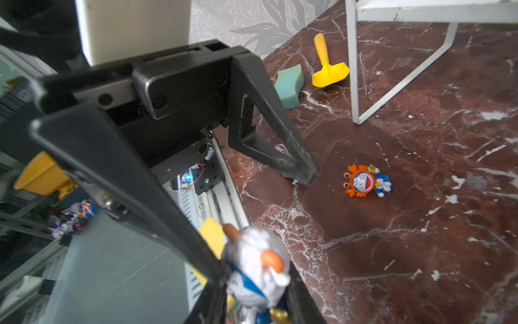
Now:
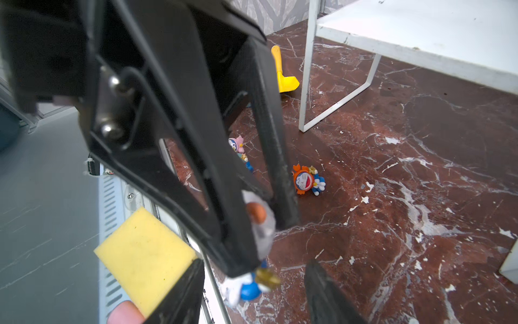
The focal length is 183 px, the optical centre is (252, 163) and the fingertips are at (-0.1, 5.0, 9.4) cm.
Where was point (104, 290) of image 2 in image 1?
[189, 283]
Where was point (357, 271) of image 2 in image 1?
[444, 289]
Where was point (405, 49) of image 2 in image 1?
[485, 7]
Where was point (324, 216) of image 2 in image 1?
[393, 221]
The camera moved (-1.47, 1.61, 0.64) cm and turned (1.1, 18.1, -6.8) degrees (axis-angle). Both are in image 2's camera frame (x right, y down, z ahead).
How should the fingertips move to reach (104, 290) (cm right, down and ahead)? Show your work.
Match in image 1: (189, 283)
Lens distortion: small, but non-square pixels can throw off triangulation
Depth ≈ 22.8 cm
Right of the camera ≈ -18.5 cm
Down from the camera ≈ 14.9 cm
Offset = (right, down, depth) - fingertips = (-18.5, 14.9, 22.8) - (-0.1, 5.0, 9.4) = (-18.4, 9.9, 13.4) cm
Would closing now pinch that exact spot? no
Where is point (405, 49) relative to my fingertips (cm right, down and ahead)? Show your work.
Match in image 1: (485, 7)
Lens distortion: small
Corrected for the turn = (485, 7) rotated by (-1.1, -18.1, 6.8) degrees = (383, 71)
Disparity in x = 383 - 405 = -22 px
Pixels from centre = 383 - 252 = 131 px
Depth = (focal length * move right - pixels from centre * move ahead) / disparity = (183 * (-1.47) - 131 * 0.64) / (-22) = (-269.01 - 83.84) / (-22) = -352.85 / (-22) = 16.0 cm
Right of the camera ≈ 13.4 cm
Down from the camera ≈ -9.3 cm
Offset = (right, down, depth) - fingertips = (13.4, -9.3, 16.0) - (-0.1, 5.0, 9.4) = (13.5, -14.3, 6.6) cm
Would closing now pinch that exact spot? no
